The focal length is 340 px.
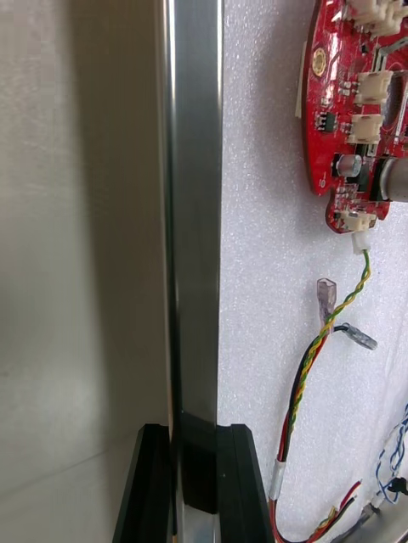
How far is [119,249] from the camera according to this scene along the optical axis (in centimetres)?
10.3

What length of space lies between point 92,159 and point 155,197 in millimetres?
22

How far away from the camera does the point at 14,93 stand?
0.255 ft

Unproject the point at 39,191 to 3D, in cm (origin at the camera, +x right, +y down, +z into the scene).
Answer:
(-4.1, -2.1, 8.6)

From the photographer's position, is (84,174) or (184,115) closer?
(184,115)

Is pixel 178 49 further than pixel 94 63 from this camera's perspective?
No

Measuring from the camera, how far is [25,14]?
0.075m

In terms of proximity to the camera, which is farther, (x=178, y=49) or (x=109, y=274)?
(x=109, y=274)

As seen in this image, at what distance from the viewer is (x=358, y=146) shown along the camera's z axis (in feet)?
0.490

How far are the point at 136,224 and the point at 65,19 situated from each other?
53 millimetres

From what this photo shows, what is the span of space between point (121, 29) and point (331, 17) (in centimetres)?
8.1

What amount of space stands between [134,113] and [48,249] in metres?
0.045

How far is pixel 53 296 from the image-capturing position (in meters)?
0.096

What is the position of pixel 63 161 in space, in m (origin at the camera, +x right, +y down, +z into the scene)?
(-0.035, -0.029, 0.087)

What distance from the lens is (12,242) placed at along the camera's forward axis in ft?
0.284

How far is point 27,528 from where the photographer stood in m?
0.115

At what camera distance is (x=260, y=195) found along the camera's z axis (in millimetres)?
136

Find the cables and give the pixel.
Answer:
(296, 402)
